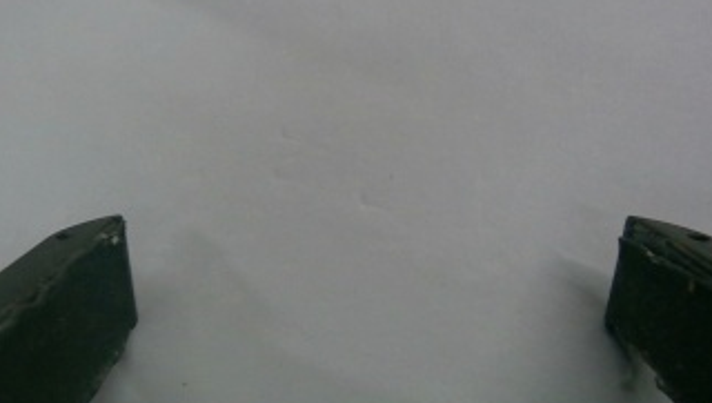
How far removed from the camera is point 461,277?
105mm

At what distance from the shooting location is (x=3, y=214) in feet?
0.346

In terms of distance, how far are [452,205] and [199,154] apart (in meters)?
0.061

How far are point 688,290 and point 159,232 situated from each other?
0.098 m

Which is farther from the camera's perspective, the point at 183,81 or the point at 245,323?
the point at 183,81

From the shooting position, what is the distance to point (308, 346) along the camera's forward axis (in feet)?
0.320

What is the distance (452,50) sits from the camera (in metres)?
0.132

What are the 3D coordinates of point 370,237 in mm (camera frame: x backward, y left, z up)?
(-108, -3, -8)

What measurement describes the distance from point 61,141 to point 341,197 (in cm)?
7.0

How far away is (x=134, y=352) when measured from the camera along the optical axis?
9.4 cm

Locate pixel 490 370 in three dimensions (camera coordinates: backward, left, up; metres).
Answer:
(-0.098, -0.027, -0.034)

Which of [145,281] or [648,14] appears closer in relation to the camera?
[145,281]

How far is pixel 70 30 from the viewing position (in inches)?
5.04

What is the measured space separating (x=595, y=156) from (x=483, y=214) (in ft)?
0.107

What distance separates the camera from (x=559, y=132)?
12.2 centimetres

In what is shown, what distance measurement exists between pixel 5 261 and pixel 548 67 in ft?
0.449

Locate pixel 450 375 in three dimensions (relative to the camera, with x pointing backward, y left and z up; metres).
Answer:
(-0.097, -0.019, -0.035)

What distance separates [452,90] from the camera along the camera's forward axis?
0.414ft

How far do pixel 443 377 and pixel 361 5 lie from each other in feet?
0.330

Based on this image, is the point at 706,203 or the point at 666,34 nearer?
the point at 706,203

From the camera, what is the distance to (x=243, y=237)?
107 millimetres
